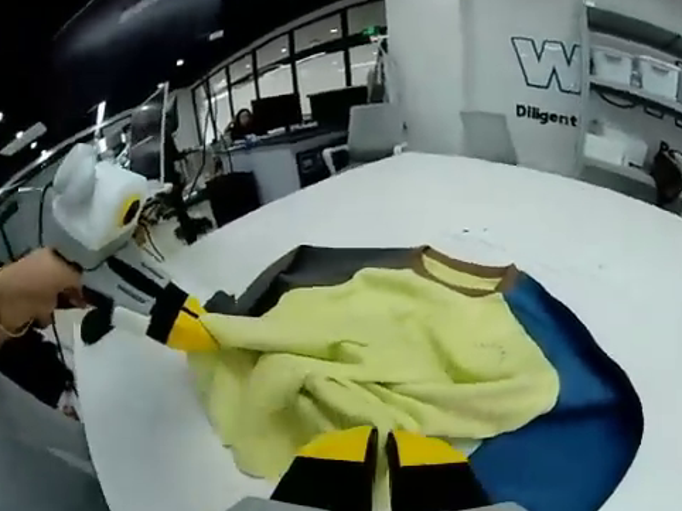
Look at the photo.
depth of the spot at pixel (354,85) 331.7 centimeters.
Assess if the spot at pixel (287,249) is at a larger distance from the camera than the spot at pixel (263,176). Yes or no? No.
How far from the camera would you say the spot at pixel (159,450) is? 19.0 centimeters.
Would you say the spot at pixel (273,64) lies more than 200 centimeters from where the camera is? Yes or no? Yes.
How far back from the lens is the spot at pixel (147,409)? 23.2 centimeters.
